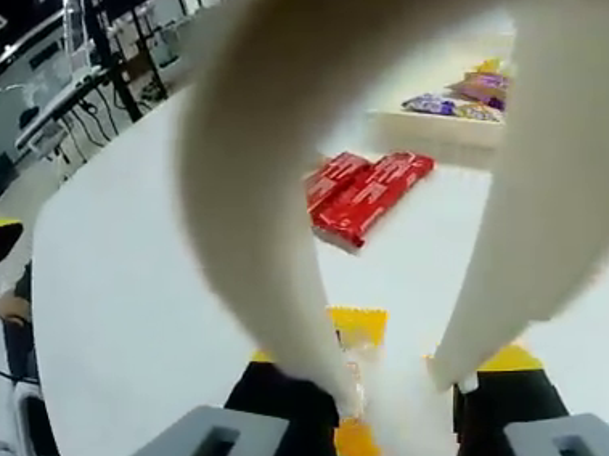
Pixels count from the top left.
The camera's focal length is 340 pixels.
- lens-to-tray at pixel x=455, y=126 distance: 21.1 centimeters
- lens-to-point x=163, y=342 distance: 20.5 centimeters
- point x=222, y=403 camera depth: 16.3 centimeters
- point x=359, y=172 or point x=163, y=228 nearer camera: point x=359, y=172
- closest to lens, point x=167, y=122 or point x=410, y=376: point x=410, y=376
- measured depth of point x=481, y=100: 23.3 centimeters
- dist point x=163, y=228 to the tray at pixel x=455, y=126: 26.2 centimeters
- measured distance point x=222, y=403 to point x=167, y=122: 46.4 centimeters
